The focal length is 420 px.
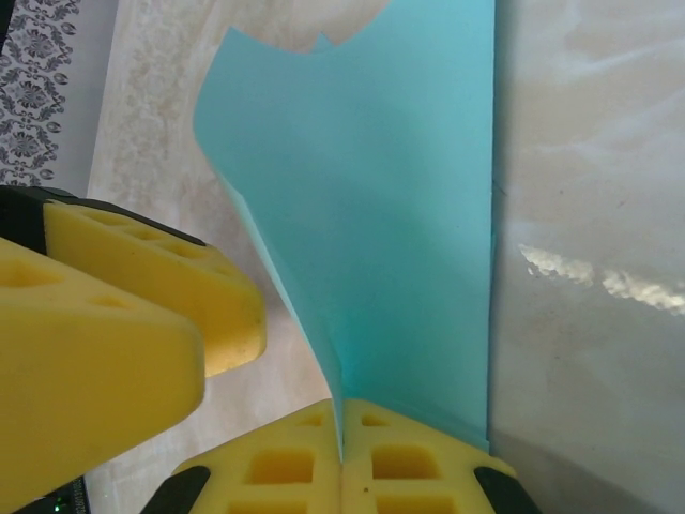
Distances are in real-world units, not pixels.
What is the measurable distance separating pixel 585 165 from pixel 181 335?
72mm

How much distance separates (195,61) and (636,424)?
9.98 inches

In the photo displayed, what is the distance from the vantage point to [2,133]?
18.06 inches

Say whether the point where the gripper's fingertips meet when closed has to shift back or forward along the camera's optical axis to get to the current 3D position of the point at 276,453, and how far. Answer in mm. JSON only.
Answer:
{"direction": "back", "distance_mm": 23}

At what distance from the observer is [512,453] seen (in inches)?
2.91

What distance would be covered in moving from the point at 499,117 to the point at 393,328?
0.164 ft

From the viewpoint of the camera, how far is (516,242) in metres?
0.078

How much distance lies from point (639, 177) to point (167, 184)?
239 mm

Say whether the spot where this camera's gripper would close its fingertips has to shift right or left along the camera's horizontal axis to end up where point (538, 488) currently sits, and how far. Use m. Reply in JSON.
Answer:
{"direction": "right", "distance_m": 0.032}

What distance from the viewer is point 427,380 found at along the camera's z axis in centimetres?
8.8

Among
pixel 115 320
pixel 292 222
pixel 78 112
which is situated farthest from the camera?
pixel 78 112

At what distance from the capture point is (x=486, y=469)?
62 mm

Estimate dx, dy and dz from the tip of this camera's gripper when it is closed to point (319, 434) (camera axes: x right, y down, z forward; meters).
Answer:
(-0.005, -0.005, -0.019)

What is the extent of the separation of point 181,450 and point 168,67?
234 millimetres

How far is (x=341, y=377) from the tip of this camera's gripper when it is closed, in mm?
12

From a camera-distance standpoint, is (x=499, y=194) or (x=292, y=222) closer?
(x=499, y=194)

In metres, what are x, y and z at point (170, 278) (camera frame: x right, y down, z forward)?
(-0.037, 0.004, 0.090)

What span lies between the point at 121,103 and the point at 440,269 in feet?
1.300

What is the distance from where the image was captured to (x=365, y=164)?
10.8 centimetres

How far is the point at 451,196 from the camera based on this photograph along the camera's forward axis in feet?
0.290

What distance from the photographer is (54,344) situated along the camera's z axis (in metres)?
0.052

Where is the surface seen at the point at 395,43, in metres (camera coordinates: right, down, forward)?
(0.013, -0.054, 0.104)

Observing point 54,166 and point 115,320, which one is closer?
point 115,320

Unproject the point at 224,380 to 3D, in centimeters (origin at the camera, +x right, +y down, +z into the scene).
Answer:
(-4.6, 4.6, 16.3)

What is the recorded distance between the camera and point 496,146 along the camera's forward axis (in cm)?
8.4

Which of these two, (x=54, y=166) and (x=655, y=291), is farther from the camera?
(x=54, y=166)

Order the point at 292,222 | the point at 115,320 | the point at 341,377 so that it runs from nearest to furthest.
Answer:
the point at 115,320, the point at 341,377, the point at 292,222
